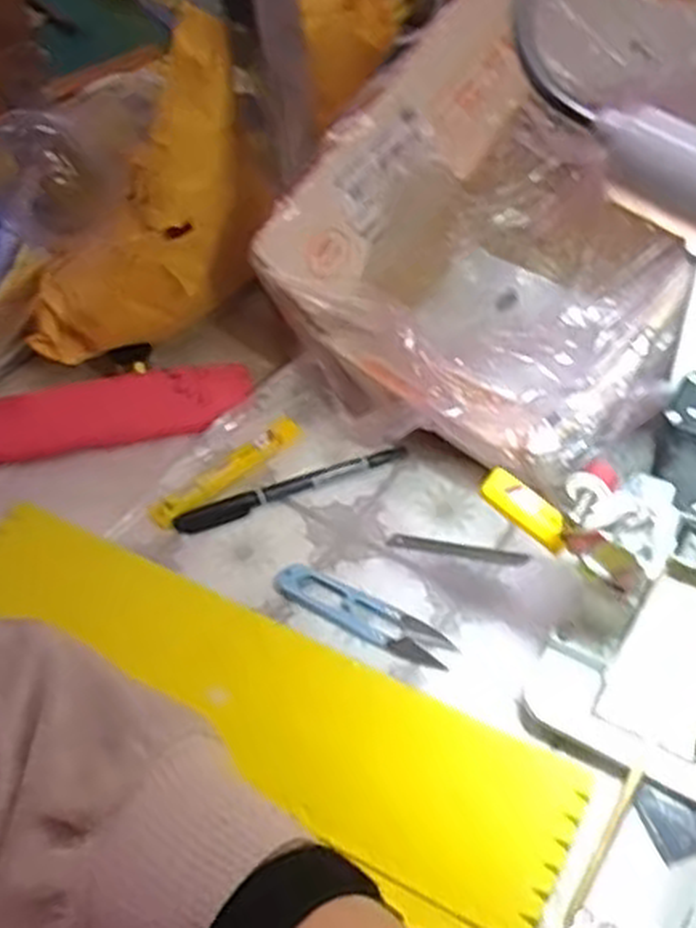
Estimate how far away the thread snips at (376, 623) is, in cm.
48.9
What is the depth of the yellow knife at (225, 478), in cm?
55.3
